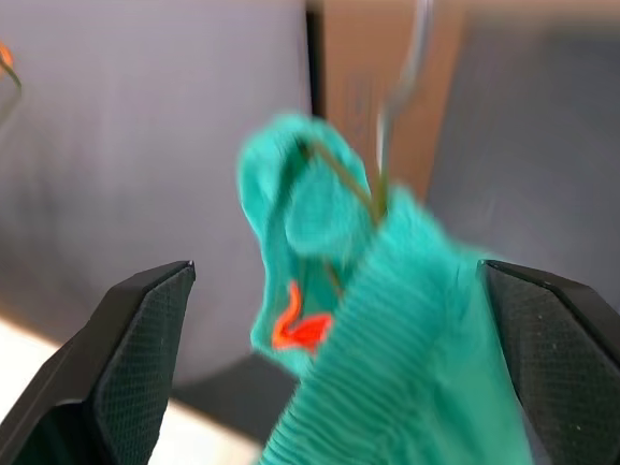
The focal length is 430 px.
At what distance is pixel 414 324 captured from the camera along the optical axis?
0.328 ft

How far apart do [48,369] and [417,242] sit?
81 mm

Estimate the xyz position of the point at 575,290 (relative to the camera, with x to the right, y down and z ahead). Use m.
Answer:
(0.049, 0.011, 0.080)

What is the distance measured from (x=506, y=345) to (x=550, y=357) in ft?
0.05

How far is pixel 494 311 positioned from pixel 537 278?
16 mm

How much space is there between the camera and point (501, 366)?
0.10 m

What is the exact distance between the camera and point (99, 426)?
6.1cm

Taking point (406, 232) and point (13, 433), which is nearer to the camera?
point (13, 433)

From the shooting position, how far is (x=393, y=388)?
0.326ft

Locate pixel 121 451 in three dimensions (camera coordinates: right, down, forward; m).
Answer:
(-0.030, 0.035, 0.066)

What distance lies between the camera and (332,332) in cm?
10.1

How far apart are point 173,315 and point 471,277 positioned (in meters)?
0.07

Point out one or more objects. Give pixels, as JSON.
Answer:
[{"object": "olive wire hanger", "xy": [349, 184]}, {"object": "orange tag", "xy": [299, 325]}]

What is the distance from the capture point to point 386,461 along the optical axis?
10.1 centimetres

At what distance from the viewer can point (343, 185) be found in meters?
0.13

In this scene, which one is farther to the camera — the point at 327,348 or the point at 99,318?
the point at 327,348

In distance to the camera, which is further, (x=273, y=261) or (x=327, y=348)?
(x=273, y=261)

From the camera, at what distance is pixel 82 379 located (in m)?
0.06
